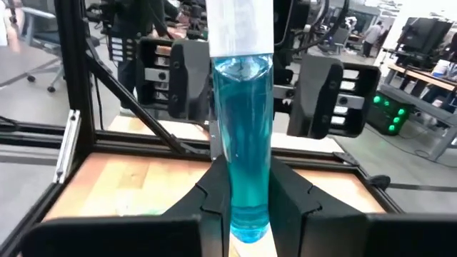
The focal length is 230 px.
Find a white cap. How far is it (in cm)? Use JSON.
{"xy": [240, 18], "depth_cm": 7.1}
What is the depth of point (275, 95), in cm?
18.4
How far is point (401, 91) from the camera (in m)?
3.220
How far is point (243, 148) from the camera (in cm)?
8.2
